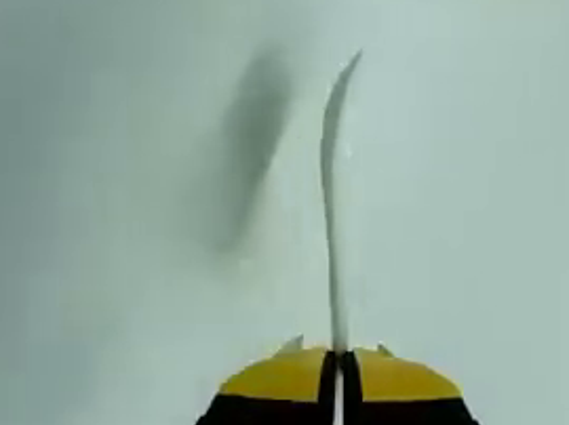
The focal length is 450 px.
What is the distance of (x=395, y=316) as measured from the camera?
7.79 inches

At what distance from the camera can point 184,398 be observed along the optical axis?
179 mm

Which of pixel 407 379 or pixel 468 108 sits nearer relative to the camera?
pixel 407 379

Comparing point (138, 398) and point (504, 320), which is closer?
point (138, 398)

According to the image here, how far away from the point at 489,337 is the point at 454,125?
12.0 centimetres

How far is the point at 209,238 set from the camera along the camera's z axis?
0.549 ft

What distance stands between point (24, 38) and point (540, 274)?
274mm

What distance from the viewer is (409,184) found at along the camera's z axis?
185 millimetres

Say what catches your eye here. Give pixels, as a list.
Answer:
- white spoon (336, 205)

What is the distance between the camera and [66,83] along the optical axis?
5.56 inches

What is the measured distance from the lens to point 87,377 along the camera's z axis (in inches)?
6.52

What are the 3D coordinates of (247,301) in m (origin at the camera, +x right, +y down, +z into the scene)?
(-0.015, 0.036, 0.177)

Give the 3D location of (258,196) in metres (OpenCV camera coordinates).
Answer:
(-0.010, -0.006, 0.169)

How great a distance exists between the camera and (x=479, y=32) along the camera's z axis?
18.0 centimetres

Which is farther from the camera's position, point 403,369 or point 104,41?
point 104,41

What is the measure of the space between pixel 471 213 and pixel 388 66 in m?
0.081

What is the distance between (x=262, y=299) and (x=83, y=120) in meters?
0.097

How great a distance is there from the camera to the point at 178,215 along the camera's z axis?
6.39 inches
